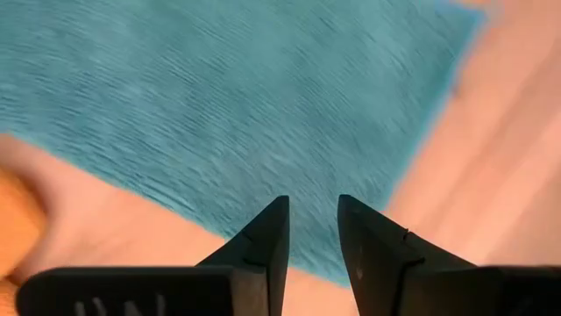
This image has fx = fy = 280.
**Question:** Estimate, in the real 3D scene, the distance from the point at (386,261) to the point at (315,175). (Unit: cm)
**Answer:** 8.8 centimetres

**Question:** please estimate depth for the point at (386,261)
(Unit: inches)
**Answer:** 2.4 inches

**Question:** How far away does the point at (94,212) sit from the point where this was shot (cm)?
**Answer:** 14.0 centimetres

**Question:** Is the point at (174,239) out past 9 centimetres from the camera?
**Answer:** yes

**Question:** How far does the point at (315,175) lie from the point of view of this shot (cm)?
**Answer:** 14.8 centimetres

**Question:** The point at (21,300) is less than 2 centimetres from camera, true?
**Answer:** no

